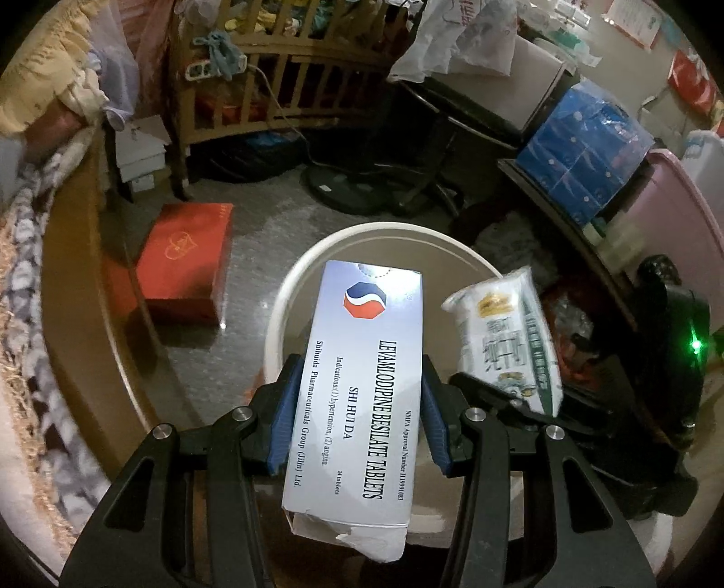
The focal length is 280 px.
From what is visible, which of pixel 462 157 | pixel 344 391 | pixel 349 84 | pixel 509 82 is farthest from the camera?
pixel 462 157

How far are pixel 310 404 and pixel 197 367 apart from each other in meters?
0.579

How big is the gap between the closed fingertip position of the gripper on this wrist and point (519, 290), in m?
0.123

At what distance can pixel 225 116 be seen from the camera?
0.656 m

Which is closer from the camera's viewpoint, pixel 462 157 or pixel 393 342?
pixel 393 342

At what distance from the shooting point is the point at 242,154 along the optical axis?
0.787m

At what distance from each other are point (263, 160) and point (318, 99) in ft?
0.981

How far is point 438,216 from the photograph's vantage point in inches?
43.75

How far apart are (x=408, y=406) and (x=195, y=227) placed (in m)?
0.693

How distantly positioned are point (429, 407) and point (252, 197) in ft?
3.102

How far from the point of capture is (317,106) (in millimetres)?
827

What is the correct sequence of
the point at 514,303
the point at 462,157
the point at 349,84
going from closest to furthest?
the point at 514,303 < the point at 349,84 < the point at 462,157

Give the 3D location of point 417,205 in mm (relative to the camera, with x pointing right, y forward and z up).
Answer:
(242, 1087, 368)

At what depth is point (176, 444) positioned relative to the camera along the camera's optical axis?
0.199 feet

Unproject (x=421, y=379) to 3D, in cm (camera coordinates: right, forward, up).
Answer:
(2.4, 10.2, -3.2)

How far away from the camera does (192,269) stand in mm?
540

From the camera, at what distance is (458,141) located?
954mm

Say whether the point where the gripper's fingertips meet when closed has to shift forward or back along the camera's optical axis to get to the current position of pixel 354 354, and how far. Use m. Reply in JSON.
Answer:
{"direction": "back", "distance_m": 0.027}

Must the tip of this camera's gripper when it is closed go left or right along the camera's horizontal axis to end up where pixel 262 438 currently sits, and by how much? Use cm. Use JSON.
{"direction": "left", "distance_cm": 2.7}

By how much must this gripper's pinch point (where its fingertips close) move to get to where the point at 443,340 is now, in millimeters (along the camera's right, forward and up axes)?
(112, 219, -25)

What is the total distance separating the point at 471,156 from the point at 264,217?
0.857 meters

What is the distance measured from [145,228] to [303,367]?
0.847m

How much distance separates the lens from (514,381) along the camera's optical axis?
14.8 cm

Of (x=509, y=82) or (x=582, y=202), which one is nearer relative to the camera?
(x=582, y=202)

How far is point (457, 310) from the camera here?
0.196 metres

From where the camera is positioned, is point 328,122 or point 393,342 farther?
point 328,122

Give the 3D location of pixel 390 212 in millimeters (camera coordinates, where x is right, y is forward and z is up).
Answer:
(124, 1036, 317)
